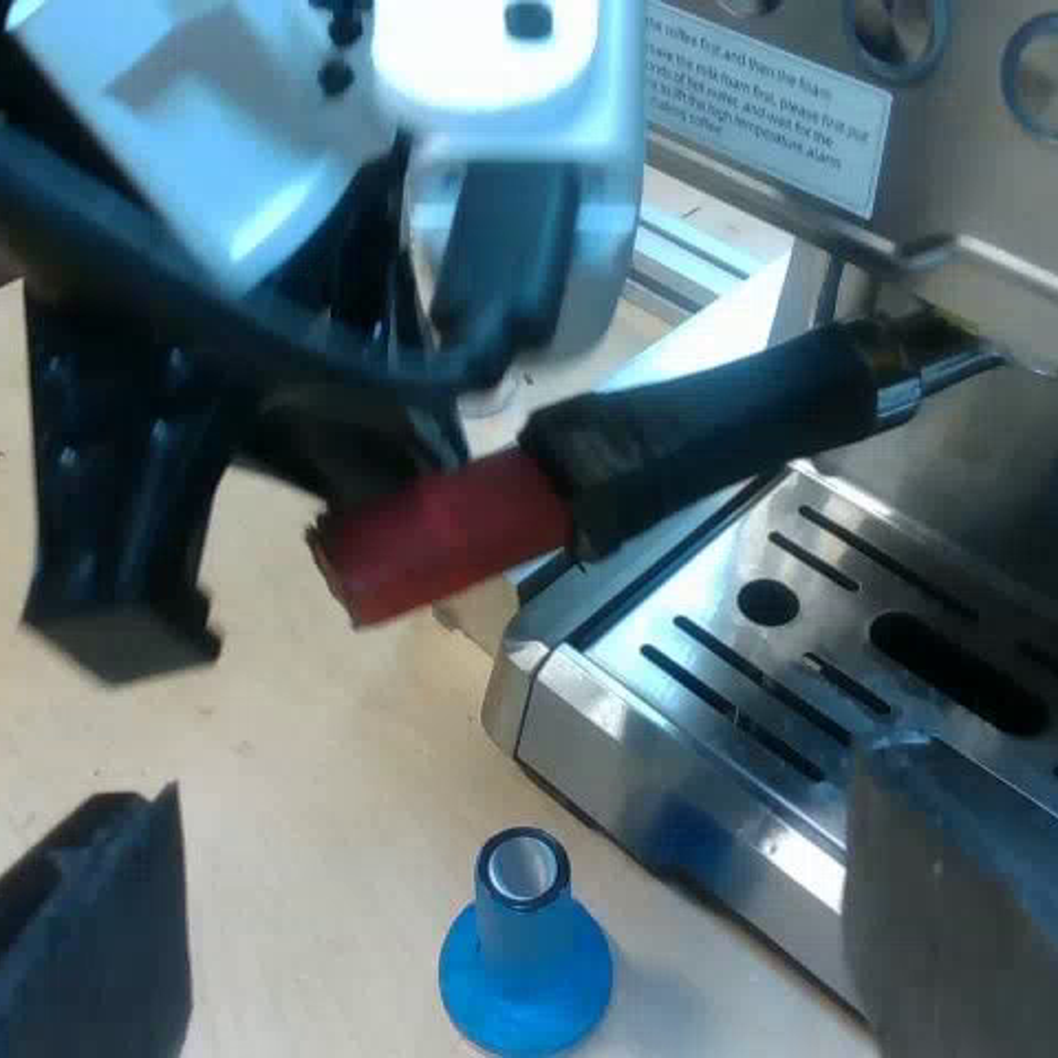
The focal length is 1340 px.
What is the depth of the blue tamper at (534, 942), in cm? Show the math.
Actual size ≈ 4.8 cm
Opposite edges: (444, 942), (609, 942)
Size in the image = 609 - 444 = 165 px
Distance from the camera = focal length · actual size / size in the image = 1340 · 4.8 / 165 = 39.0 cm
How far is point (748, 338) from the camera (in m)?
0.514
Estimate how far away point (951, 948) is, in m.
0.097
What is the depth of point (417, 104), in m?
0.142
